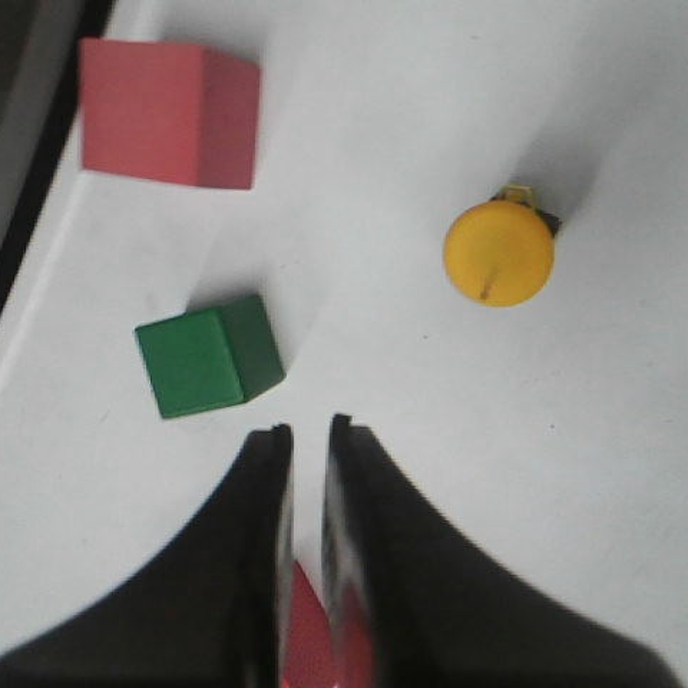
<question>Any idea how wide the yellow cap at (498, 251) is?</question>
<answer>3.6 cm</answer>
